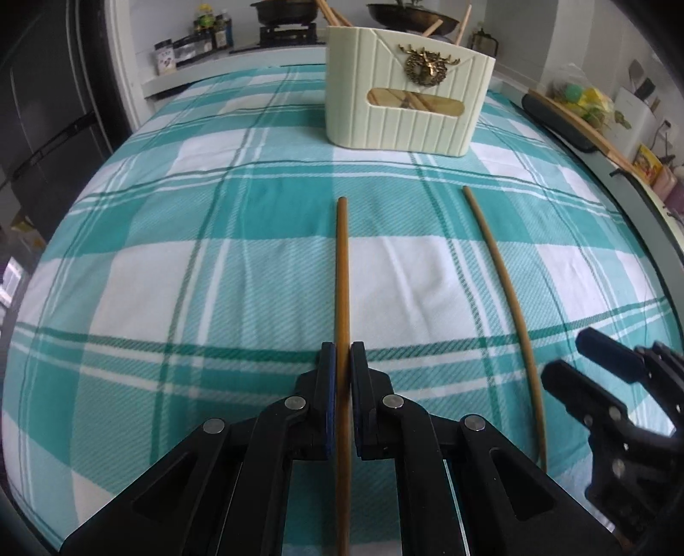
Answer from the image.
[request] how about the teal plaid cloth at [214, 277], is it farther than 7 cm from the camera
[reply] yes
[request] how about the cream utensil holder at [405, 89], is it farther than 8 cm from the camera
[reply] yes
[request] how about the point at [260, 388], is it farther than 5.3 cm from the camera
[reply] yes
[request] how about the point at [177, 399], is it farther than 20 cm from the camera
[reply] no
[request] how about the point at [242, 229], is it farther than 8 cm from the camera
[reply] yes
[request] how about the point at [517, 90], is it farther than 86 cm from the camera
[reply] no
